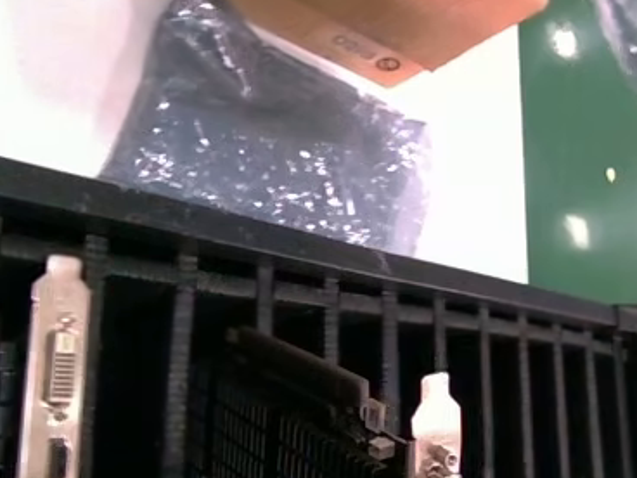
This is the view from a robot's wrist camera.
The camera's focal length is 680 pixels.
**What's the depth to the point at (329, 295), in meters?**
Roughly 0.345 m.

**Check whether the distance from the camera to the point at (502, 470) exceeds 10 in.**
Yep.

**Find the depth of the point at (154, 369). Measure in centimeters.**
Roughly 31.0 cm.

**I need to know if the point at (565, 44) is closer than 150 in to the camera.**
Yep.

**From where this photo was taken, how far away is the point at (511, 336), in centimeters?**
Roughly 42.4 cm.

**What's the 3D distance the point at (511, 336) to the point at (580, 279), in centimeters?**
Roughly 181.1 cm.

